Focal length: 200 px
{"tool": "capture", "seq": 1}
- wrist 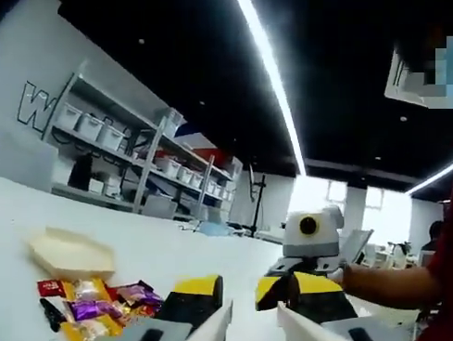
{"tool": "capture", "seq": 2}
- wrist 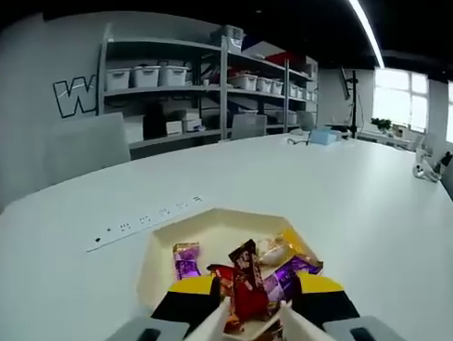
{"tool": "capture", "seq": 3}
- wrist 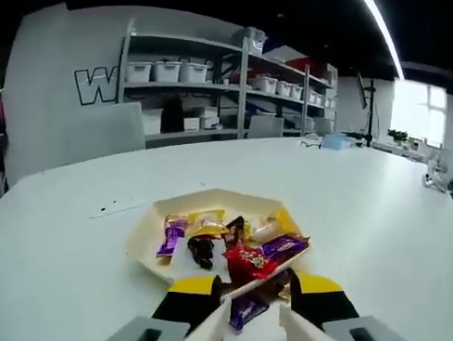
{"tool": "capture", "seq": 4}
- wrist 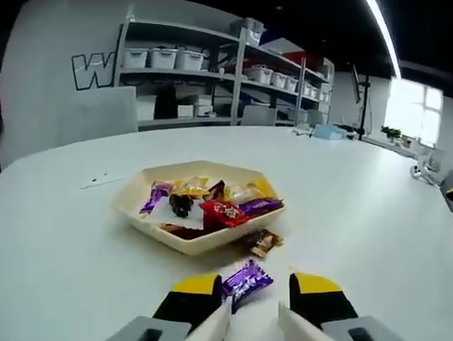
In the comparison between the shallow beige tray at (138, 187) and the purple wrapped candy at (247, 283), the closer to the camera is the purple wrapped candy.
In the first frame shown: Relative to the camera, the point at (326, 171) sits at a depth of 5.10m.
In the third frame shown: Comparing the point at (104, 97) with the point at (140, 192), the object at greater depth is the point at (104, 97).
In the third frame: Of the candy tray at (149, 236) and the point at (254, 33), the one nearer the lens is the candy tray at (149, 236).
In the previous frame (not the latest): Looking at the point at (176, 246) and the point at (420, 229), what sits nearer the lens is the point at (176, 246).
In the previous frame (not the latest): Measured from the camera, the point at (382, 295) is 0.12m away.
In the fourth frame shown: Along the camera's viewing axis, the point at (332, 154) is 0.67m out.
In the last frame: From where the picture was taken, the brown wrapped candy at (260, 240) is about 0.18m away.
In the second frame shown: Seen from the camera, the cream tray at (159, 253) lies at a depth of 0.23m.
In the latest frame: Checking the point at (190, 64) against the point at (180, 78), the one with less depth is the point at (190, 64).
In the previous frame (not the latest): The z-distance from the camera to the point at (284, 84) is 2.68m.
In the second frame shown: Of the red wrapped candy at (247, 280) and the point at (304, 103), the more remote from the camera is the point at (304, 103).
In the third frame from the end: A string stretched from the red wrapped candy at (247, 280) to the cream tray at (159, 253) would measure 0.13m.
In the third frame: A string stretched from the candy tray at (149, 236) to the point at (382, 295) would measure 0.28m.
